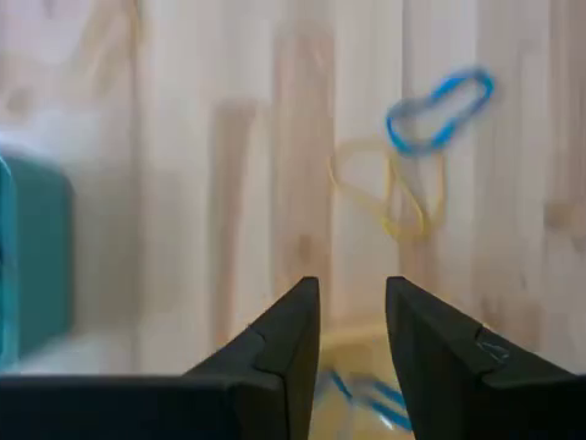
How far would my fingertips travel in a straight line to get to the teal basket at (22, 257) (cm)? 23.1 cm
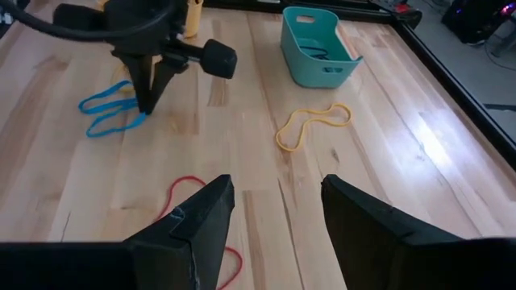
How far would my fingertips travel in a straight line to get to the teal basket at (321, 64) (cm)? 30.5 cm
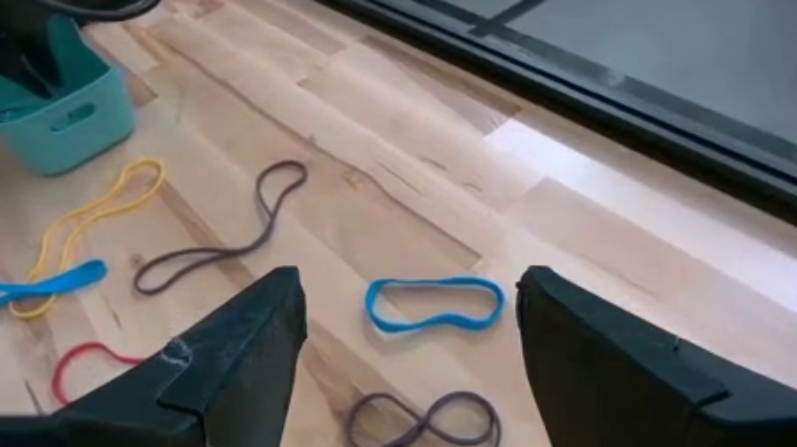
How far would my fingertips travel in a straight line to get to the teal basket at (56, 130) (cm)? 38.9 cm
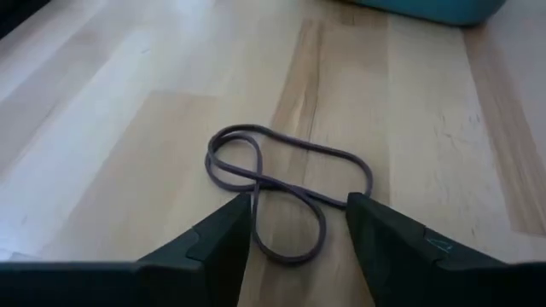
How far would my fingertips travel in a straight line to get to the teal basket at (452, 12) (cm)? 15.3 cm
